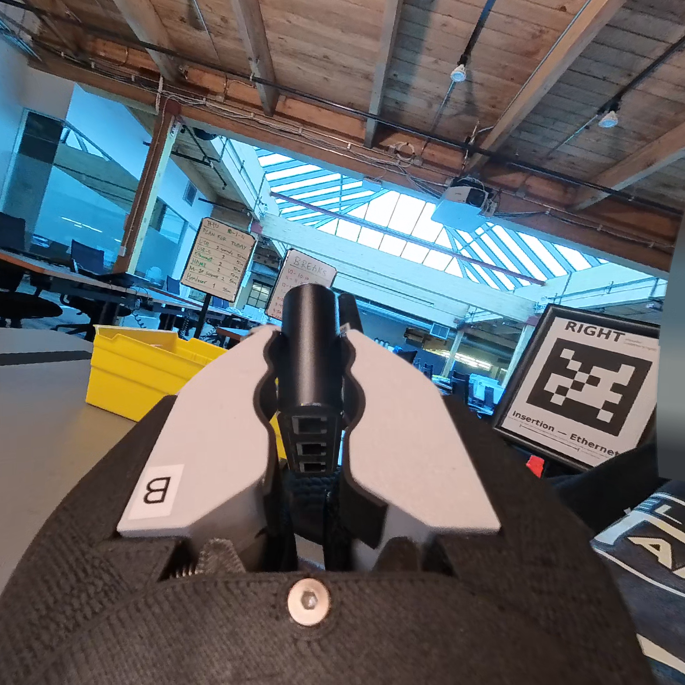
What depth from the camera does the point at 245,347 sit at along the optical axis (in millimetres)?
112

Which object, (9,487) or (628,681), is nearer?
(628,681)

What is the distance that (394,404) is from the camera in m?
0.091

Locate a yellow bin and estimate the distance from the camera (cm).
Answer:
(128,371), 41.6 cm

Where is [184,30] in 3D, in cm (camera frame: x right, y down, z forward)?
(-169.3, -326.5, 374.1)

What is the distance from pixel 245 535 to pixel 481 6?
3.674 m

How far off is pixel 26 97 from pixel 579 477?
6617 mm

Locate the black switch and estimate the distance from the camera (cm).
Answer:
(310, 371), 11.9 cm

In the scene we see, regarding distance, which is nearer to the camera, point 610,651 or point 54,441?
point 610,651

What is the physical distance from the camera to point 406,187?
439.1cm

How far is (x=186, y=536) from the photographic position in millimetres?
58

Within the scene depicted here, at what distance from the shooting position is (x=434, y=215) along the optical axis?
4.218 meters

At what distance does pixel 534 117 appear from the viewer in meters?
3.506

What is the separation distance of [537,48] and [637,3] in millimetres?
587

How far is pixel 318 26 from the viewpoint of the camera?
3.240m

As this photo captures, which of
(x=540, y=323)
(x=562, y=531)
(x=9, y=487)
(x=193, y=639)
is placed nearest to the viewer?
(x=193, y=639)

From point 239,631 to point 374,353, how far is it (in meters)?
0.081

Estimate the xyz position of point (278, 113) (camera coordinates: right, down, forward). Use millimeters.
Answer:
(-813, -2761, 4361)

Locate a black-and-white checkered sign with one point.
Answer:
[582, 387]

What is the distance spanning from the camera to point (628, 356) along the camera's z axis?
702mm
